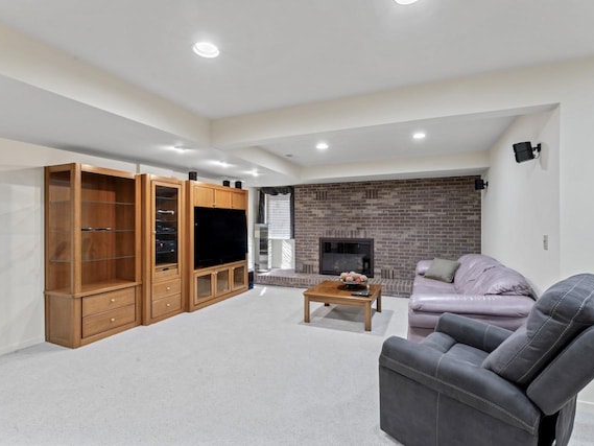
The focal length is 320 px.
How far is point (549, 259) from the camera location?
2.29 meters

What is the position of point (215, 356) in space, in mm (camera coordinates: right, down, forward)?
(-766, 1265, 3018)

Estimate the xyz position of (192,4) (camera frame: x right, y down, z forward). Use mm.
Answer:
(-528, -1110, 1626)

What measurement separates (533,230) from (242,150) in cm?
324

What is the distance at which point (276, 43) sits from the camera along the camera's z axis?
1.96m

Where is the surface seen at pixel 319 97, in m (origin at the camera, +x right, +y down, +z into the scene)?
(0.21, -1.11, 2.79)

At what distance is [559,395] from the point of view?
1270 mm

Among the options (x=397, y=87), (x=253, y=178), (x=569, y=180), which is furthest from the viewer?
(x=253, y=178)

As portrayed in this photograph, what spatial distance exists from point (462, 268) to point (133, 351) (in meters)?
4.13

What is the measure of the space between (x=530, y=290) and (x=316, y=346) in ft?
6.57

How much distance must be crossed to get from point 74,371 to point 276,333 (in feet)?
6.15

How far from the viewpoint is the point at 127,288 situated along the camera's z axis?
3881 mm

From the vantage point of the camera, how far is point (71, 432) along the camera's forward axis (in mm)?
1954

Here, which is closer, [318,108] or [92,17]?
[92,17]

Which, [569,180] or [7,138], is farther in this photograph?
[7,138]

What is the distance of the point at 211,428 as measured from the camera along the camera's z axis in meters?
1.97

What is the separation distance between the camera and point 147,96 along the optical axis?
2.72m

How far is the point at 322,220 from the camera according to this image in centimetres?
682

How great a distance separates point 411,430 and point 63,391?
249 centimetres

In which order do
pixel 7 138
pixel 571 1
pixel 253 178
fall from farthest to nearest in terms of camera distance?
pixel 253 178
pixel 7 138
pixel 571 1

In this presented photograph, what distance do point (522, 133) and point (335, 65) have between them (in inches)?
80.2

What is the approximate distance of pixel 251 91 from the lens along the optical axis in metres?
2.68
